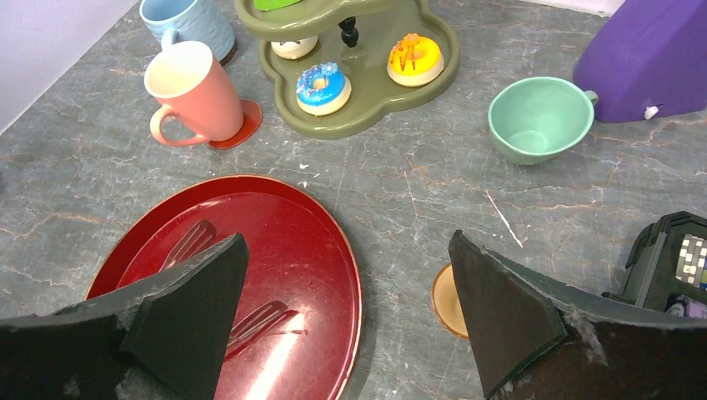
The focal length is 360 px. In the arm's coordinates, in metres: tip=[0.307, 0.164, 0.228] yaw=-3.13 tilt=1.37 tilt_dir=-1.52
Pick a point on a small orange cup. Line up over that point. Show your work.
Small orange cup: pixel (445, 301)
Where the gripper would land: (390, 322)
Error right in the picture ≈ 0.049 m
Error up in the picture ≈ 0.007 m
Picture right, in the arm's axes = (cos(yaw), sin(yaw)) = (cos(-3.13), sin(-3.13)) = (-1.000, -0.012)
Picture up, in the arm's axes = (-sin(yaw), cos(yaw)) = (0.012, -1.000)
Move = error right × picture right + error up × picture up = 0.049 × (-1.000, -0.012) + 0.007 × (0.012, -1.000) = (-0.049, -0.008) m
New position = tip + move = (0.307, 0.164) + (-0.049, -0.008) = (0.258, 0.156) m
Length of the move = √((-0.049)² + (-0.008)²) = 0.050 m
Lined up before moving (within 0.02 m)? 0.050 ≥ 0.02, so no
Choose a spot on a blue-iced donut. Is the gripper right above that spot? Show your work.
Blue-iced donut: pixel (318, 86)
Where the gripper would land: (390, 322)
Error right in the picture ≈ -0.073 m
Error up in the picture ≈ 0.278 m
Picture right, in the arm's axes = (cos(yaw), sin(yaw)) = (cos(-3.13), sin(-3.13)) = (-1.000, -0.012)
Picture up, in the arm's axes = (-sin(yaw), cos(yaw)) = (0.012, -1.000)
Move = error right × picture right + error up × picture up = -0.073 × (-1.000, -0.012) + 0.278 × (0.012, -1.000) = (0.076, -0.277) m
New position = tip + move = (0.307, 0.164) + (0.076, -0.277) = (0.383, -0.113) m
Length of the move = √(0.076² + (-0.277)²) = 0.287 m
Lined up (within 0.02 m)? 0.287 ≥ 0.02, so no
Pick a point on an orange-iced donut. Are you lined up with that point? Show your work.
Orange-iced donut: pixel (413, 58)
Where the gripper would land: (390, 322)
Error right in the picture ≈ 0.045 m
Error up in the picture ≈ 0.297 m
Picture right, in the arm's axes = (cos(yaw), sin(yaw)) = (cos(-3.13), sin(-3.13)) = (-1.000, -0.012)
Picture up, in the arm's axes = (-sin(yaw), cos(yaw)) = (0.012, -1.000)
Move = error right × picture right + error up × picture up = 0.045 × (-1.000, -0.012) + 0.297 × (0.012, -1.000) = (-0.041, -0.298) m
New position = tip + move = (0.307, 0.164) + (-0.041, -0.298) = (0.266, -0.134) m
Length of the move = √((-0.041)² + (-0.298)²) = 0.301 m
Lined up (within 0.02 m)? 0.301 ≥ 0.02, so no
